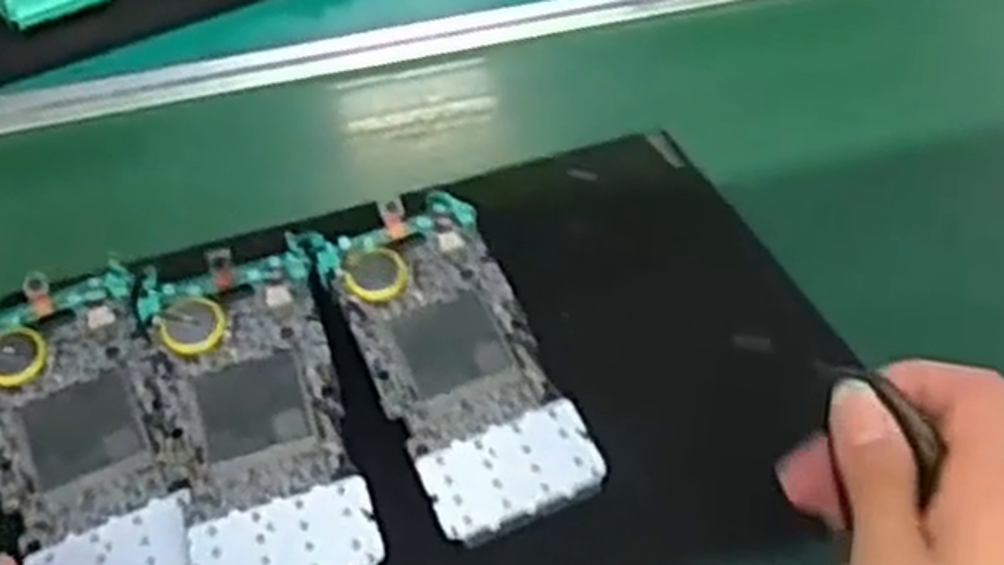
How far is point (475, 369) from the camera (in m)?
0.480
